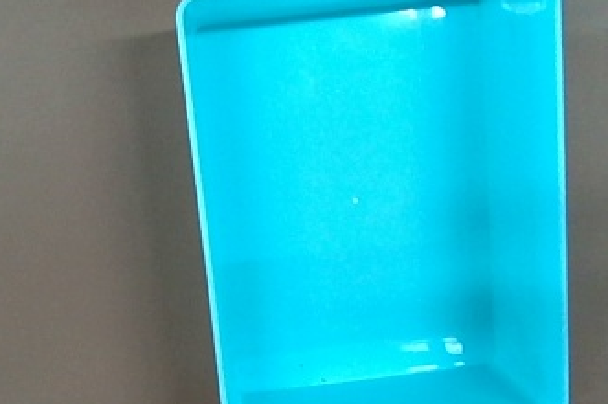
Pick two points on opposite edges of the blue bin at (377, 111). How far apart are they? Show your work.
Actual span ≈ 25.7 cm
Edges: (202, 231), (562, 191)
Apparent span = sqrt((562 - 202)^2 + (231 - 191)^2) = 362 px
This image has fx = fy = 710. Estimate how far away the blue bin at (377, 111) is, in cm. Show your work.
Depth = focal length * actual span / apparent span = 710 * 25.7 / 362 = 50.4 cm
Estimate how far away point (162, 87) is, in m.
0.544
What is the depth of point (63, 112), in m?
0.545
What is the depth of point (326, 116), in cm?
54.9
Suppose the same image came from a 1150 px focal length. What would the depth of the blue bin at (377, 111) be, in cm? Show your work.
Depth = focal length * actual span / apparent span = 1150 * 25.7 / 362 = 81.6 cm
